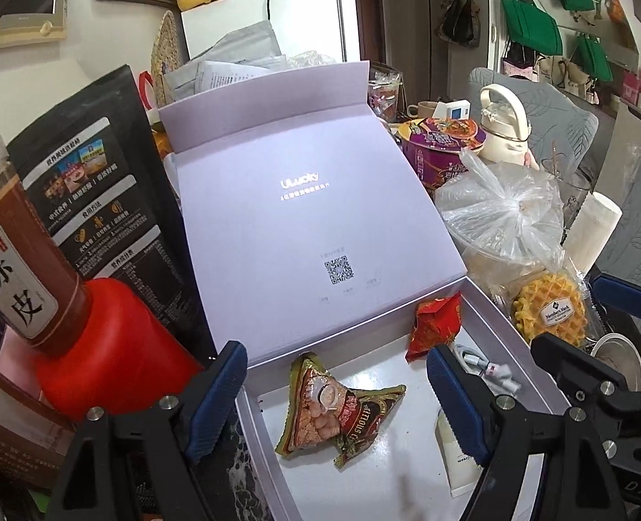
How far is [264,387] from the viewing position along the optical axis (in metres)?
0.218

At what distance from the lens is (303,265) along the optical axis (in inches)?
8.61

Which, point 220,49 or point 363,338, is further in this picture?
point 220,49

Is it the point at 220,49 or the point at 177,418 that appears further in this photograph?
the point at 220,49

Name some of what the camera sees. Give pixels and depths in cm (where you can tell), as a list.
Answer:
- pale lilac box (486, 303): 21.1 cm
- pale lotion sachet (456, 453)
- black pouch (90, 203)
- red snack packet (436, 326): 20.7 cm
- bagged waffle (549, 310): 19.5 cm
- coiled white cable (486, 367)

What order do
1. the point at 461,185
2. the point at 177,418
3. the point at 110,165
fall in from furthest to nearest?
1. the point at 461,185
2. the point at 110,165
3. the point at 177,418

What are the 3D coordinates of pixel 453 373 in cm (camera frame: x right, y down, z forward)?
(4.8, 4.1, 8.7)

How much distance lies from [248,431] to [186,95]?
47.1 cm

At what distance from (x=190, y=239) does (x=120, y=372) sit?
0.434 ft

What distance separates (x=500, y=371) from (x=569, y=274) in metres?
0.137

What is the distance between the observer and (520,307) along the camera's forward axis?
0.219 metres

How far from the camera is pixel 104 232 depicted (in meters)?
0.170

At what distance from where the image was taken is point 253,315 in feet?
0.670

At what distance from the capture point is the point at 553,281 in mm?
207

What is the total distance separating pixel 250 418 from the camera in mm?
182

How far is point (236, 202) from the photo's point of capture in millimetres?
234

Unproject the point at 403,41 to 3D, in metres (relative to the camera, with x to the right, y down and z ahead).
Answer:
(0.904, -2.537, 2.376)

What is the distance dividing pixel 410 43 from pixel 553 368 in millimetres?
3416
